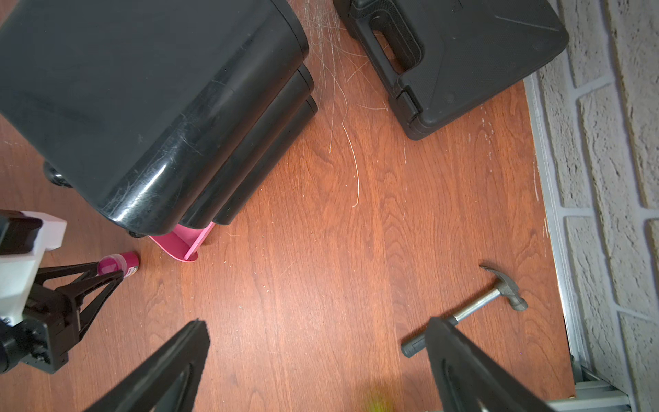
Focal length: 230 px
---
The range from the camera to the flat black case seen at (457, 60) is 0.259 m.
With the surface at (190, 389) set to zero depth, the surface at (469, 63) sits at 0.178 m.
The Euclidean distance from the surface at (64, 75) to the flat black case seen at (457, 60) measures 0.354 m.
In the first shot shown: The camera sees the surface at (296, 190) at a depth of 0.331 m.
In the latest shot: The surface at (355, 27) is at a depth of 0.295 m.
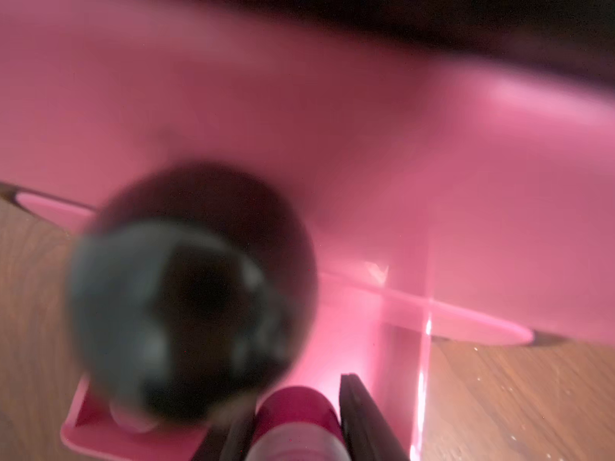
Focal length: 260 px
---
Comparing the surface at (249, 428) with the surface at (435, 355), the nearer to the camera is the surface at (249, 428).
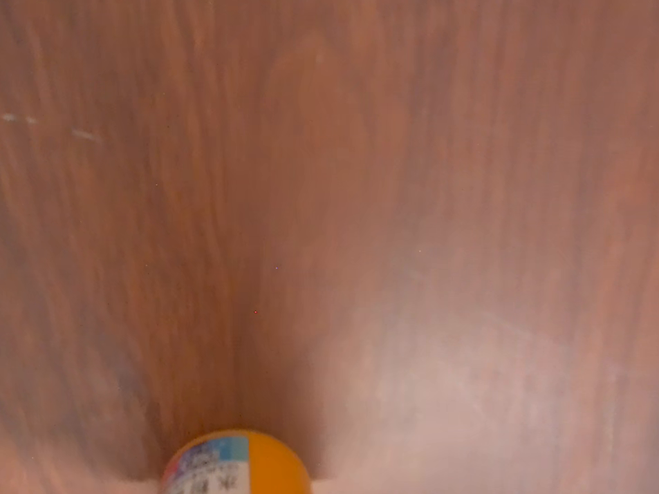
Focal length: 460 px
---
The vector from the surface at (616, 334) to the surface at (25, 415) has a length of 0.123 m.
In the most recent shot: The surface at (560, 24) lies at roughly 0.082 m from the camera.
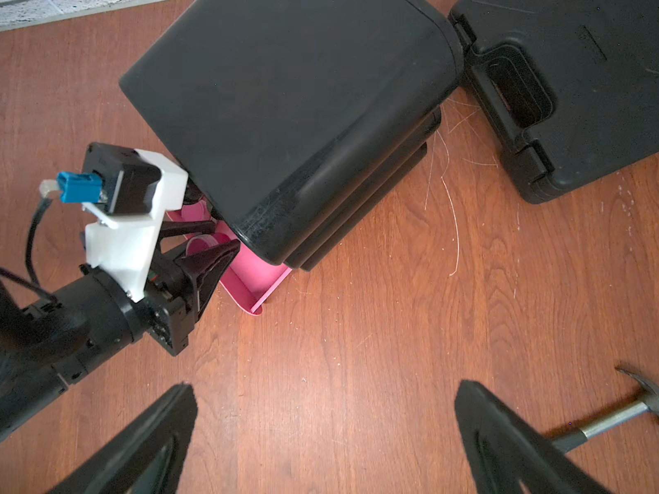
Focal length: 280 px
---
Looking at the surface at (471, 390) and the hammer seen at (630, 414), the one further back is the hammer seen at (630, 414).
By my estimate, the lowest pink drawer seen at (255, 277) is 0.361 m from the camera.
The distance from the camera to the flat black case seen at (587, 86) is 0.273 m.
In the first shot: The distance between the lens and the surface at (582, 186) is 0.294 m.
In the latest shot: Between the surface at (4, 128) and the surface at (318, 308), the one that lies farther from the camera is the surface at (4, 128).
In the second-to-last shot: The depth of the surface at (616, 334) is 0.106 m.
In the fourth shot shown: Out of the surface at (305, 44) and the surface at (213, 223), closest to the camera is the surface at (305, 44).
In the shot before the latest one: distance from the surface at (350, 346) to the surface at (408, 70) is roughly 0.049 m
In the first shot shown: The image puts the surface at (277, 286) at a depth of 0.331 m.
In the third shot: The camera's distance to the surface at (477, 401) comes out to 0.106 m.
